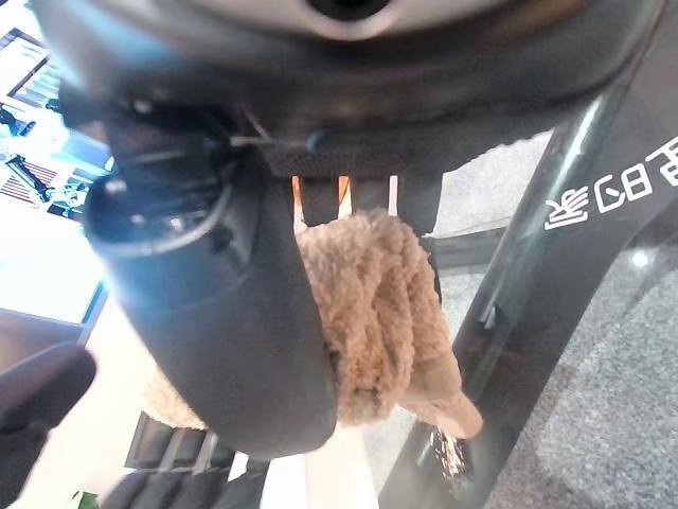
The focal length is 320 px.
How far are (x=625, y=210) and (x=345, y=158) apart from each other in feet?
0.65

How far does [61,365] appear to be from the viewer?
0.10m

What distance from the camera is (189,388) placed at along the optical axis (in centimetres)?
6.3

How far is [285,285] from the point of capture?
61mm

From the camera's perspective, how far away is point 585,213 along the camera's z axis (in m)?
0.19

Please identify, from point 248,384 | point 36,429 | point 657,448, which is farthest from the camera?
point 657,448

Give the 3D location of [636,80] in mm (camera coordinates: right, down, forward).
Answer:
(177, -110, 186)

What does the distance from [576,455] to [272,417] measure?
0.54m

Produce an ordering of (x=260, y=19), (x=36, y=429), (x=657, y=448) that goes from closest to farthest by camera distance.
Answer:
(x=260, y=19) → (x=36, y=429) → (x=657, y=448)

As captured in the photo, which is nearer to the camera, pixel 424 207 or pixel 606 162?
pixel 424 207

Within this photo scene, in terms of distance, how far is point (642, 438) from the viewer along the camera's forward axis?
0.38m

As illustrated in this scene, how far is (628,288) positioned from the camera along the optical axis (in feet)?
1.42

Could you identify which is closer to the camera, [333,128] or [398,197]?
[333,128]

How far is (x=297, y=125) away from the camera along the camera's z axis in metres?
0.05

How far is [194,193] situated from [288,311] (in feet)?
0.09

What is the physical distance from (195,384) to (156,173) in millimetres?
40

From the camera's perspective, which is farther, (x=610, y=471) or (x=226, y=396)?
(x=610, y=471)

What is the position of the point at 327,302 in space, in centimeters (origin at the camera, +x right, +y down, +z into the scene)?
(-0.2, 0.9, 8.0)

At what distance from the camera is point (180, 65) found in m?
0.04

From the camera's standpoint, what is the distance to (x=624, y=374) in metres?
0.41

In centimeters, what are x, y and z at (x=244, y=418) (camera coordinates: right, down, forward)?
(-2.1, 3.5, 7.3)

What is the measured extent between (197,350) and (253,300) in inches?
0.54
